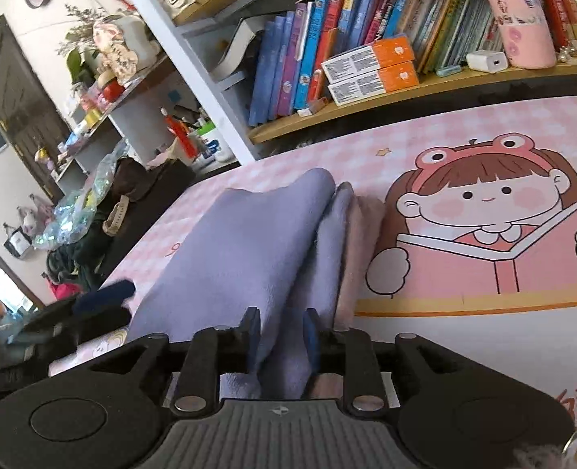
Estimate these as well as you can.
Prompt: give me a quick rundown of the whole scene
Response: A black gripper is reaching toward a draped or folded purple-grey cloth on a desk or table with a pink checked, cartoon-printed surface. Behind it is a shelf with a row of books and two small orange and white boxes. More shelves and assorted clutter are off to the left.

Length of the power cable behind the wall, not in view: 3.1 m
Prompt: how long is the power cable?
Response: 3.1 m

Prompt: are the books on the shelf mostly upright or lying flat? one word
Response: Upright

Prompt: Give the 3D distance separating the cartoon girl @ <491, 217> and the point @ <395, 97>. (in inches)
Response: 11.4

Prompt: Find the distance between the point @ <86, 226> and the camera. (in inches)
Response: 22.5

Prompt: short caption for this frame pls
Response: Gripper approaching cloth on cartoon-print desk

